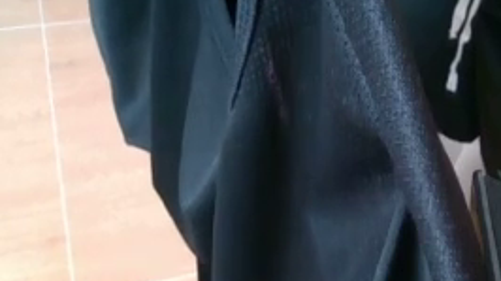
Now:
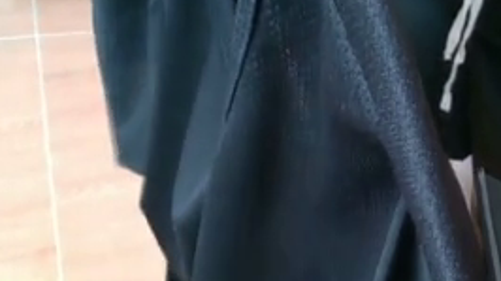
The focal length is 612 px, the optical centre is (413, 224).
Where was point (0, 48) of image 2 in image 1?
[7, 37]
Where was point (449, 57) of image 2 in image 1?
[454, 36]
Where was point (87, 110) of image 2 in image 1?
[94, 98]
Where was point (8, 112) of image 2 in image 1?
[16, 101]
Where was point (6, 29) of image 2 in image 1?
[12, 18]
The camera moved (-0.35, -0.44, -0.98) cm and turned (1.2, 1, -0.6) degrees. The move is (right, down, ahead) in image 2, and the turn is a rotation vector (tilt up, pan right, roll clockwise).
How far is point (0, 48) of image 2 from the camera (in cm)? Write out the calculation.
In image 1: (7, 37)
Lens distortion: too large to triangulate
Depth ≈ 149.8 cm
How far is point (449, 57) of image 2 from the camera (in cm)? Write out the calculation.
In image 1: (454, 36)
Lens distortion: small
Without the rotation = (454, 36) rotated by (-1.2, -1, 0.6) degrees = (445, 51)
Shift in y = 51 - 57 = -6 px, too small to triangulate
Depth ≈ 59.9 cm
